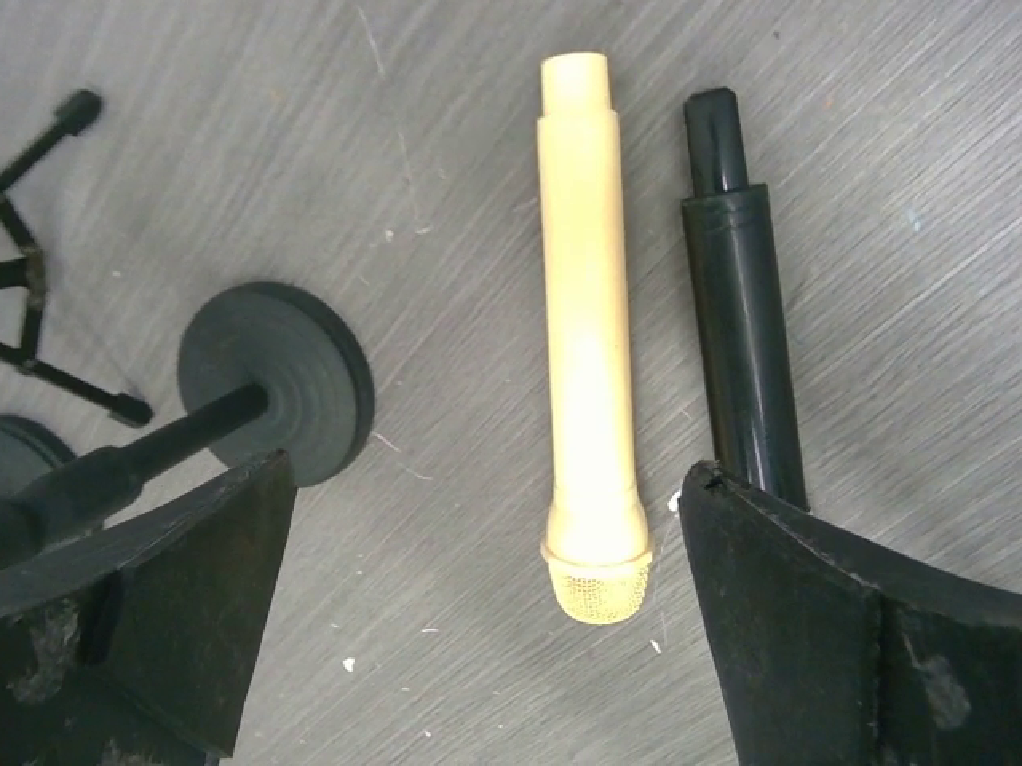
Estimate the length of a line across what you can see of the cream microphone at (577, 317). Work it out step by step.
Real span ≈ 22.8 cm
Edges: (558, 56), (601, 622)
Apparent span = √((601 - 558)² + (622 - 56)²) = 568 px
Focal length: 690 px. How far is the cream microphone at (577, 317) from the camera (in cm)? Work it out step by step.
Depth = focal length · real span / apparent span = 690 · 22.8 / 568 = 27.7 cm
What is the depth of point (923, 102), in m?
0.243
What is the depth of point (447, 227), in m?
0.309
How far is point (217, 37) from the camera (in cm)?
31.1
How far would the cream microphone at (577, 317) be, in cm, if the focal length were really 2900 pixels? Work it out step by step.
Depth = focal length · real span / apparent span = 2900 · 22.8 / 568 = 116.4 cm
